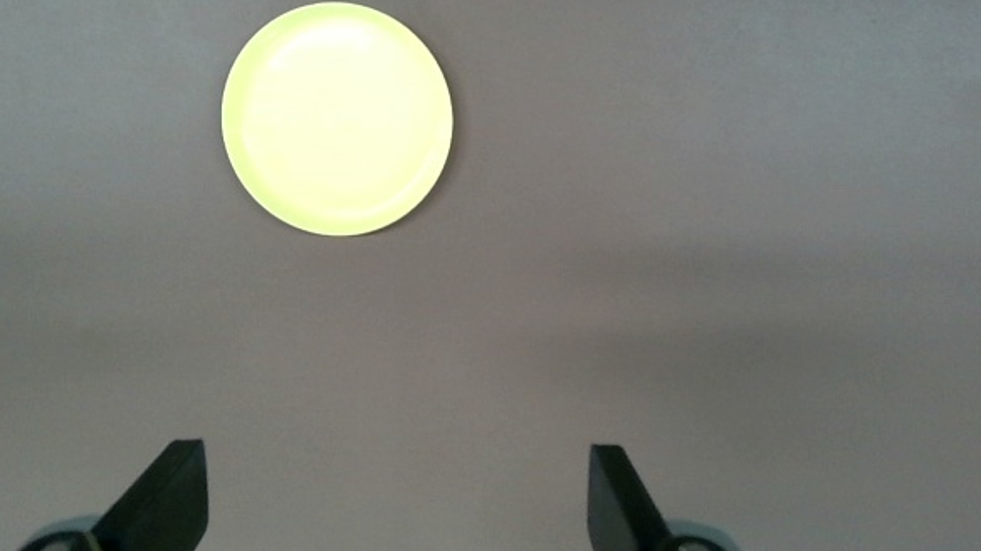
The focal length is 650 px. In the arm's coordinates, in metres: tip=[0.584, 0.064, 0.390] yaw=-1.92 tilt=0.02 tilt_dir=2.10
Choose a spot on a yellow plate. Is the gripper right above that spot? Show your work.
Yellow plate: at (336, 99)
Spot straight below the gripper: (436, 234)
Error right in the image ~ -0.080 m
Error up in the image ~ 0.114 m
Image right, in the arm's axes = (cos(yaw), sin(yaw)) = (cos(-1.92), sin(-1.92)) = (-0.342, -0.940)
Image up, in the arm's axes = (-sin(yaw), cos(yaw)) = (0.940, -0.342)
Move = error right * image right + error up * image up = -0.080 * (-0.342, -0.940) + 0.114 * (0.940, -0.342) = (0.135, 0.036) m
New position = tip + move = (0.584, 0.064) + (0.135, 0.036) = (0.719, 0.100) m
Distance to move = sqrt(0.135**2 + 0.036**2) = 0.140 m
Lined up (within 0.02 m)? 0.140 >= 0.02, so no
